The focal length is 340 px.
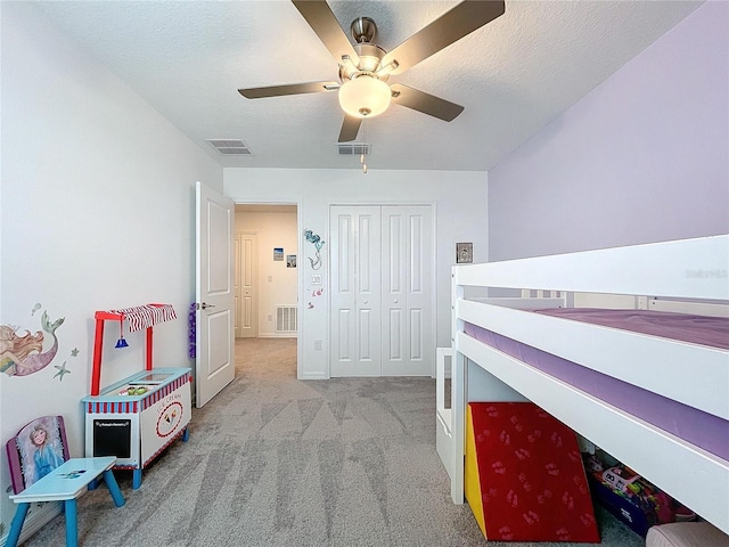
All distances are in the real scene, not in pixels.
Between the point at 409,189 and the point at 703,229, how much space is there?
2.63m

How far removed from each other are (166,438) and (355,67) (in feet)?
7.63

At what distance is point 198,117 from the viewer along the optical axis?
99.3 inches

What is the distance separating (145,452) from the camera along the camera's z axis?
1847 mm

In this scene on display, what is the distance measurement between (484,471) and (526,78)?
2159mm

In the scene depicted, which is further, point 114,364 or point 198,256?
point 198,256

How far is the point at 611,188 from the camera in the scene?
2.04m

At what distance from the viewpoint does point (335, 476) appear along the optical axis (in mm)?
1901

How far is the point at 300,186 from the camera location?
373cm

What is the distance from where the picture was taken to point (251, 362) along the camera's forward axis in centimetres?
435

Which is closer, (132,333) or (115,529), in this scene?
(115,529)

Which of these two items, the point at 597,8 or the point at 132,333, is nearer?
the point at 597,8

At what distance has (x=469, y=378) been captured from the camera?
173 centimetres

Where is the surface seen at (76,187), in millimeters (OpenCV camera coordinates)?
(-1501, -449, 1753)

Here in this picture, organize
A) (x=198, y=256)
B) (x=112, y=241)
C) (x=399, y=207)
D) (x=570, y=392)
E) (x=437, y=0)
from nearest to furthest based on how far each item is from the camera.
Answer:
(x=570, y=392), (x=437, y=0), (x=112, y=241), (x=198, y=256), (x=399, y=207)

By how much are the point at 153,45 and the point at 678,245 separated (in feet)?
7.45

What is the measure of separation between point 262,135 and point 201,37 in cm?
118

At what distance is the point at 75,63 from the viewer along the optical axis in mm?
1725

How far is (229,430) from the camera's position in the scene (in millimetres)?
2471

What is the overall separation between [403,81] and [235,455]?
2.55 m

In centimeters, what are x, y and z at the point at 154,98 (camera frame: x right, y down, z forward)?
(-142, -118, 227)

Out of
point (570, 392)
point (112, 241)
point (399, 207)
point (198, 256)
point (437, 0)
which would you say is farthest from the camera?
point (399, 207)

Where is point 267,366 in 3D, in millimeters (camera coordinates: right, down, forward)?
(-1219, 1162, 4203)
